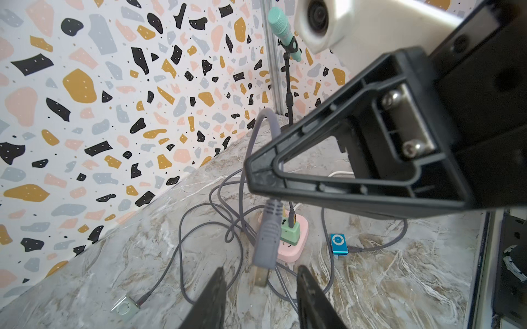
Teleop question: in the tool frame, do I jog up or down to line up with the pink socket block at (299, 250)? Down
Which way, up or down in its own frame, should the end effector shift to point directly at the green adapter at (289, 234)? Down
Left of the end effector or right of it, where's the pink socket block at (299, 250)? Right
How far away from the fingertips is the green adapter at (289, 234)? 27.4 centimeters
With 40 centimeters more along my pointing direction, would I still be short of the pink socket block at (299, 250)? No
